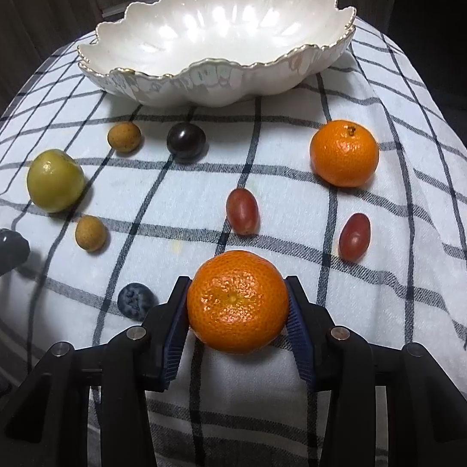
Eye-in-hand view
Prompt: As seen in the frame, should the mandarin located at column 237, row 302 be carried up or down to reach the white scalloped bowl located at column 217, row 44? Format: JSON
Response: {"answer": "up"}

Prompt: Going by the image alone, is the green-yellow fruit located at column 56, row 182 on the right or the left of the white scalloped bowl located at column 217, row 44? Format: JSON
Response: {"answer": "left"}

Prompt: Is the mandarin located at column 237, row 302 sitting left or right of the blueberry located at column 137, row 300 in the photo? Format: JSON
Response: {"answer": "right"}

Prompt: with the white scalloped bowl located at column 217, row 44 as reference, is the blueberry located at column 137, row 300 up or down in the image
Format: JSON
Response: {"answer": "down"}

Prompt: With the gripper camera view in mind, would the mandarin located at column 237, row 302 be wider than 2.3 centimeters? Format: JSON
Response: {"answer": true}

Prompt: Relative to the blueberry located at column 137, row 300, is the white scalloped bowl located at column 217, row 44 closer to or farther from the camera? Format: JSON
Response: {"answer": "farther"}

